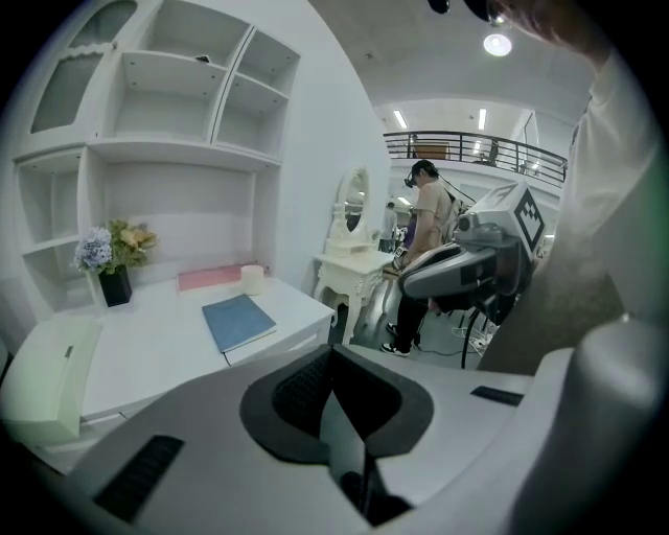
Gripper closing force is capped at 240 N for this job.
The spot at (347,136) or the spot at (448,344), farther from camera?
The spot at (448,344).
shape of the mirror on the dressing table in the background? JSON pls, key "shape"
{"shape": "oval"}
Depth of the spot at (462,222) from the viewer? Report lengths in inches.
About 6.7 inches.
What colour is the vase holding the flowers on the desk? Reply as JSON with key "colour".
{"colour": "black"}
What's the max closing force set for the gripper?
The gripper closing force is capped at 240 N.
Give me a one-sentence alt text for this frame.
A wrist camera view of a gripper in front of a white desk with shelves, with a person wearing a headset standing in the background.
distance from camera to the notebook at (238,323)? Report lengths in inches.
About 14.5 inches.
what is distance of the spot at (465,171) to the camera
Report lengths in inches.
About 110.6 inches.
